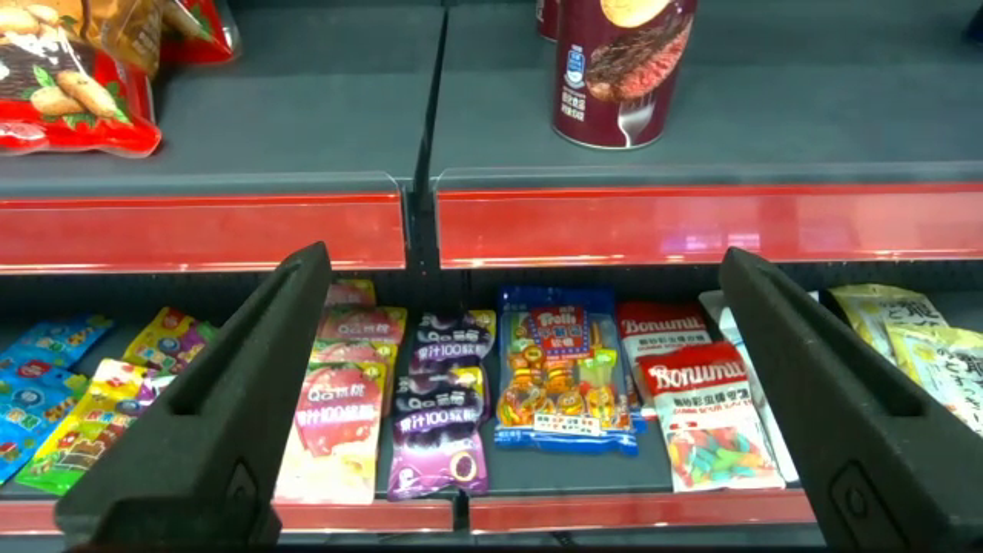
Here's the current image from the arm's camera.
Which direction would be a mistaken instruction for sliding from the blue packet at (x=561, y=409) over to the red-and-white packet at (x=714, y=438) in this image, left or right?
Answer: left
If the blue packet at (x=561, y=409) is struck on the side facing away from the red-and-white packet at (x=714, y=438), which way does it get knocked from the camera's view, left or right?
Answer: right
